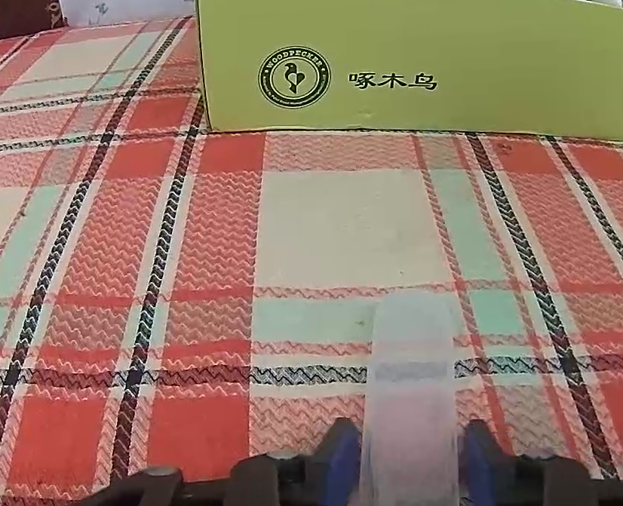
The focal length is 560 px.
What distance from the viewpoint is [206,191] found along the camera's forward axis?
0.260 m

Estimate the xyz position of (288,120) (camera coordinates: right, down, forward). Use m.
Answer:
(-0.013, -0.070, 0.291)

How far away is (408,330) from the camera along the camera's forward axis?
0.186m

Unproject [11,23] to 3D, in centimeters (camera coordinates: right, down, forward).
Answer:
(-30.3, -22.6, 46.3)

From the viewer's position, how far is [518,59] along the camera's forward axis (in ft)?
0.873

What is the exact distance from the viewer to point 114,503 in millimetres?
86

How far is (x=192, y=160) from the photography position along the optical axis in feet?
0.918

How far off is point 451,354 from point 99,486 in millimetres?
119

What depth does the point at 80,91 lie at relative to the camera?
1.131ft

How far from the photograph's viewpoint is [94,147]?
293mm

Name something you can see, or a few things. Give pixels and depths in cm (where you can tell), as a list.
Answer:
- plaid bedcover (117,237): 23.7 cm
- clear plastic case (411,427)

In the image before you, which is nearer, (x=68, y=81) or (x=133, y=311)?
(x=133, y=311)

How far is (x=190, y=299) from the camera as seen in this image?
0.209 meters

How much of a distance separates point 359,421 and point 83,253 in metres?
0.141

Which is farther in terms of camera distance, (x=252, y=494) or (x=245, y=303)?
(x=245, y=303)

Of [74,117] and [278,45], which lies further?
[74,117]

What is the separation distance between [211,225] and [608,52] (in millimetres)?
224

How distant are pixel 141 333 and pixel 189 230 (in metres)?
0.058
